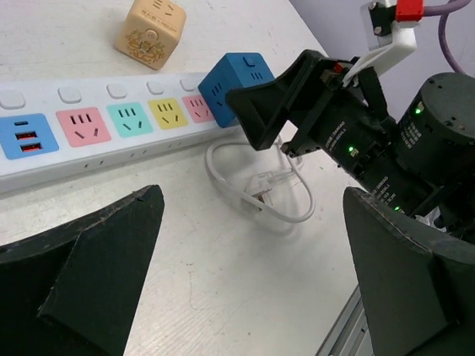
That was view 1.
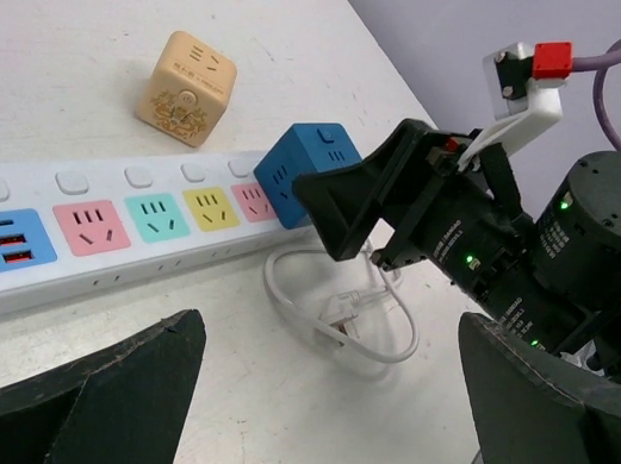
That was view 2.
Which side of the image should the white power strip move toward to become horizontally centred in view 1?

right

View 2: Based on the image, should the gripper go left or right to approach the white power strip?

left

